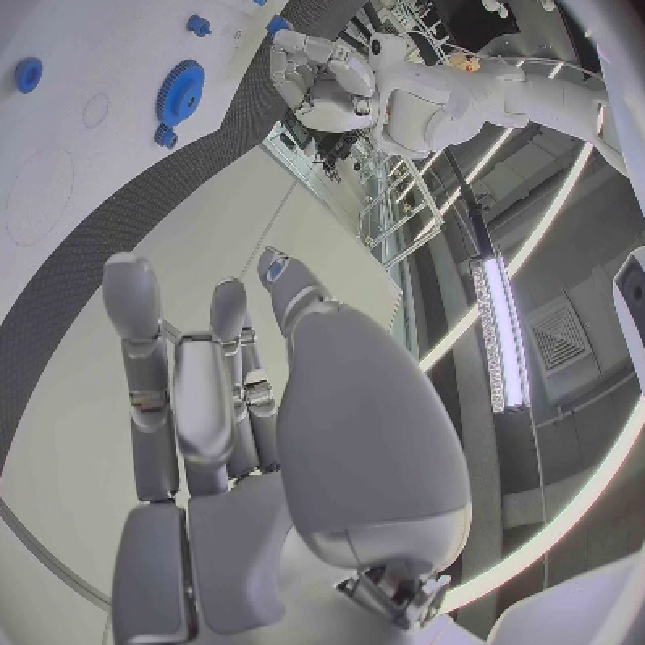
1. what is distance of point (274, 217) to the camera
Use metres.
It's roughly 1.323 m from the lens.
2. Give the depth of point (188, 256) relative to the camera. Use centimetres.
103.8 cm from the camera.
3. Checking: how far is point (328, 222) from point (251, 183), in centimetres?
Just about 54.8 cm.
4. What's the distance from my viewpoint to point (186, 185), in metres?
0.332 m.
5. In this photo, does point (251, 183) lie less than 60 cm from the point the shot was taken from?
No.
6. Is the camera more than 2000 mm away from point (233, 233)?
No.
